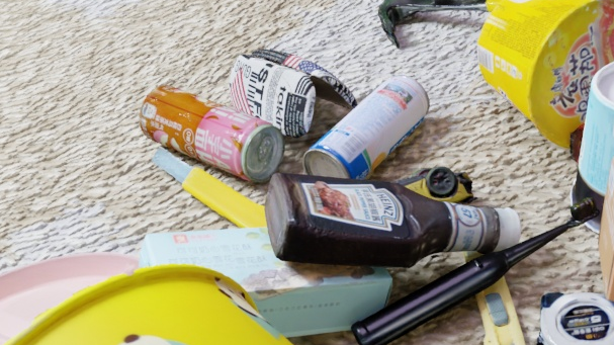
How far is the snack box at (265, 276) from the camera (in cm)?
68.5
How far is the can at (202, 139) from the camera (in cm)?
88.3
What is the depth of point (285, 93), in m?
0.874
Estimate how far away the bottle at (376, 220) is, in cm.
70.1
